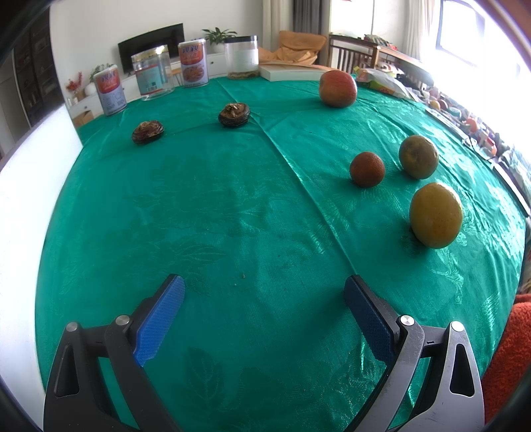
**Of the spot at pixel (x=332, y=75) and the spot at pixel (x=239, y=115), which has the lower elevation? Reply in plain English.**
The spot at pixel (x=239, y=115) is lower.

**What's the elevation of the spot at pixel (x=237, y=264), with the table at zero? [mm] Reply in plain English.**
Its height is 0 mm.

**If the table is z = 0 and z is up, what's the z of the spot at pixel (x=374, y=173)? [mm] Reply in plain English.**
It's 19 mm up.

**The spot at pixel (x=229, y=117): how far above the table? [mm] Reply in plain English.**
It's 16 mm up.

